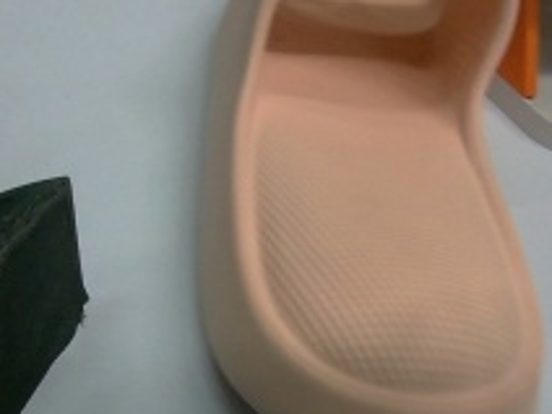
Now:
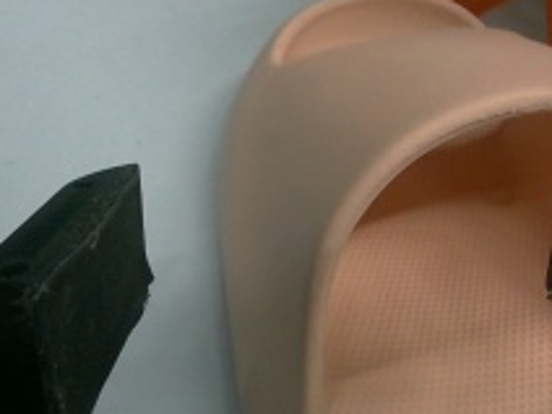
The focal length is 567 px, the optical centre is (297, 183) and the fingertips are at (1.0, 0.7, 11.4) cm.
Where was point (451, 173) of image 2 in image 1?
[384, 44]
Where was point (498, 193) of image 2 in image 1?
[419, 62]
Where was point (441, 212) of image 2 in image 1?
[369, 65]
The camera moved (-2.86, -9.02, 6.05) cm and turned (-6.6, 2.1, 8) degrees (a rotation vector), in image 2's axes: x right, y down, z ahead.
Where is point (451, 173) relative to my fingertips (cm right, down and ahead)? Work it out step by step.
In image 1: (384, 44)
Lens distortion: small
Corrected for the turn = (384, 44) rotated by (6.6, -2.1, -8) degrees = (340, -36)
Parallax in y = -36 − 173 = -209 px
Pixels from centre = -36 − 183 = -219 px
Depth = (focal length × move down − pixels from centre × move ahead) ÷ parallax = (567 × (-9.02) − (-219) × 6.05) ÷ (-209) = (-5114.34 − (-1324.95)) ÷ (-209) = -3789.39 ÷ (-209) = 18.1 cm
Right of the camera = (x − centre x) × depth ÷ focal length = (451 − 297) × 18.1 ÷ 567 = 4.9 cm
Down from the camera = (y − centre y) × depth ÷ focal length = (173 − 183) × 18.1 ÷ 567 = -0.3 cm
From the fingertips = (right, down, depth) − fingertips = (4.9, -0.3, 18.1) − (1.0, 0.7, 11.4) = (3.9, -1.0, 6.7) cm
Is that point where the fingertips would close? no
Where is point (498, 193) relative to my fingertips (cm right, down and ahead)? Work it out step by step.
In image 1: (419, 62)
Lens distortion: small
Corrected for the turn = (419, 62) rotated by (6.6, -2.1, -8) degrees = (378, -22)
Parallax in y = -22 − 193 = -215 px
Pixels from centre = -22 − 183 = -205 px
Depth = (focal length × move down − pixels from centre × move ahead) ÷ parallax = (567 × (-9.02) − (-205) × 6.05) ÷ (-215) = (-5114.34 − (-1240.25)) ÷ (-215) = -3874.09 ÷ (-215) = 18.0 cm
Right of the camera = (x − centre x) × depth ÷ focal length = (498 − 297) × 18.0 ÷ 567 = 6.4 cm
Down from the camera = (y − centre y) × depth ÷ focal length = (193 − 183) × 18.0 ÷ 567 = 0.3 cm
From the fingertips = (right, down, depth) − fingertips = (6.4, 0.3, 18.0) − (1.0, 0.7, 11.4) = (5.4, -0.4, 6.6) cm
Is that point where the fingertips would close? no
